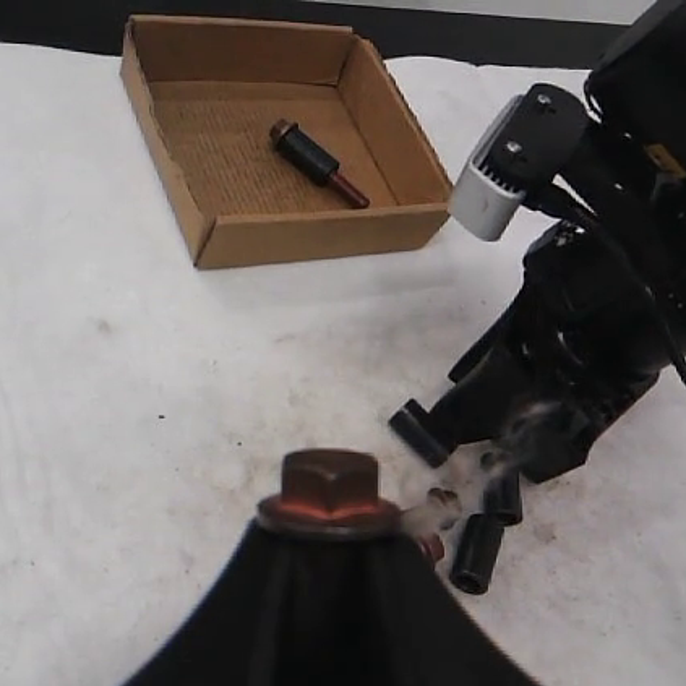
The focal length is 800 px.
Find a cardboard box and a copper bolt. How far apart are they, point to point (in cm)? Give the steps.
Cardboard box: at (276, 244), depth ≈ 42.6 cm
Copper bolt: at (326, 484), depth ≈ 10.6 cm
Gap in the image plane ≈ 7.9 cm
Depth gap = 42.6 − 10.6 = 32.0 cm
Total distance = √(gap in the image plane² + depth gap²) = √(7.9² + 32.0²) = 33.0 cm
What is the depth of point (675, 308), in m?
0.289
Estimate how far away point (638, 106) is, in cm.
27.4
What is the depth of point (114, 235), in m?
0.416
